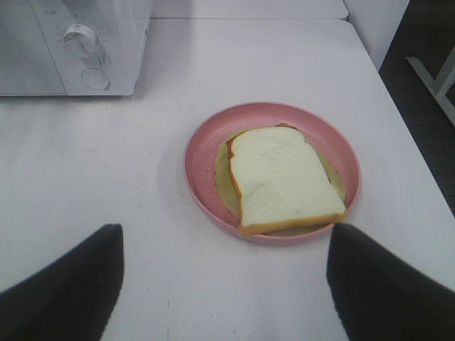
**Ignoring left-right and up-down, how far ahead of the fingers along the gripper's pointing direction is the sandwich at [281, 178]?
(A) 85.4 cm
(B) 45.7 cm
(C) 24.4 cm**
(C)

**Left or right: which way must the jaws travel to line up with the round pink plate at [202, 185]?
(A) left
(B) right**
(A)

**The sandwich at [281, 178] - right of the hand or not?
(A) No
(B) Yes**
(B)

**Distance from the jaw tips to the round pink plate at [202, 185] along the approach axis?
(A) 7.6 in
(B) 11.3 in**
(B)

